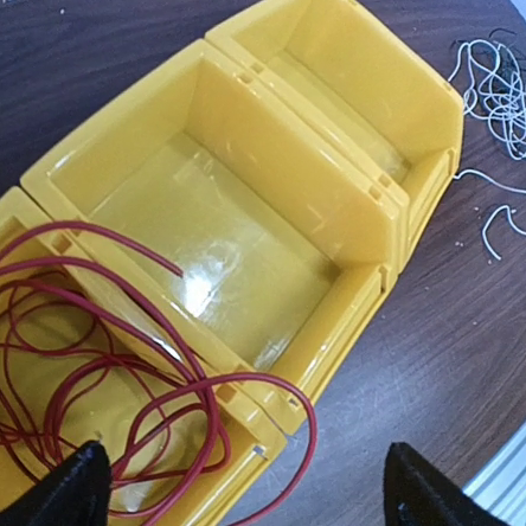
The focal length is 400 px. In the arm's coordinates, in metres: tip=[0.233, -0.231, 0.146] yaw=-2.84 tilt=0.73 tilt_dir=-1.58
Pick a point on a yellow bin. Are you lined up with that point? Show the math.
Yellow bin: pixel (309, 42)
Where the gripper would land if it went straight down: (188, 415)
Offset right in the image ≈ 0.076 m
Offset up in the image ≈ 0.260 m
Image right, in the arm's axes = (cos(yaw), sin(yaw)) = (cos(-2.84), sin(-2.84)) = (-0.955, -0.297)
Image up, in the arm's axes = (-sin(yaw), cos(yaw)) = (0.297, -0.955)
Move = offset right * image right + offset up * image up = 0.076 * (-0.955, -0.297) + 0.260 * (0.297, -0.955) = (0.005, -0.271) m
Goal = tip + move = (0.233, -0.231) + (0.005, -0.271) = (0.238, -0.502) m
Length of the move = sqrt(0.005^2 + (-0.271)^2) = 0.271 m
Lined up (within 0.02 m)? 0.271 >= 0.02, so no
